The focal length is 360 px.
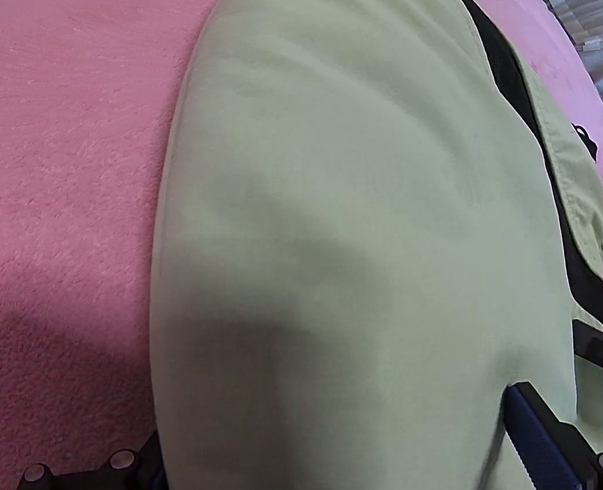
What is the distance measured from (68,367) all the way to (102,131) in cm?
7.0

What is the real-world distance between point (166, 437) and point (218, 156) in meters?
0.07

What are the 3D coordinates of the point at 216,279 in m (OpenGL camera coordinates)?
(-0.018, -0.007, -0.074)

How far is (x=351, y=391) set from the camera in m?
0.07

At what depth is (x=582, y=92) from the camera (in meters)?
0.39

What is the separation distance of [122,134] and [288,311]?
7.8 cm

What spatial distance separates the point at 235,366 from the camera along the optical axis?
0.07 m

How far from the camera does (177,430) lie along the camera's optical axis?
0.07 m

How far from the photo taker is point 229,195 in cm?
7.9

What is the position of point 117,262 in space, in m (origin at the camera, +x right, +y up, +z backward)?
(-0.052, -0.003, -0.090)

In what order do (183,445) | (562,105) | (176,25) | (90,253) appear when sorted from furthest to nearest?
(562,105) > (176,25) > (90,253) > (183,445)

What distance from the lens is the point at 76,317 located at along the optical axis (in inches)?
3.20

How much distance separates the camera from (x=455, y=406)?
0.08 meters

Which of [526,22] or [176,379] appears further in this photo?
[526,22]

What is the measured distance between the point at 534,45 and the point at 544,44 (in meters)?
0.08

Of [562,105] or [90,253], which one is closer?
[90,253]

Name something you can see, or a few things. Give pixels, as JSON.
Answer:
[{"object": "pink bed cover", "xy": [30, 139]}, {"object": "light green jacket", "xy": [366, 244]}]

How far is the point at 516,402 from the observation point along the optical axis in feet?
0.28
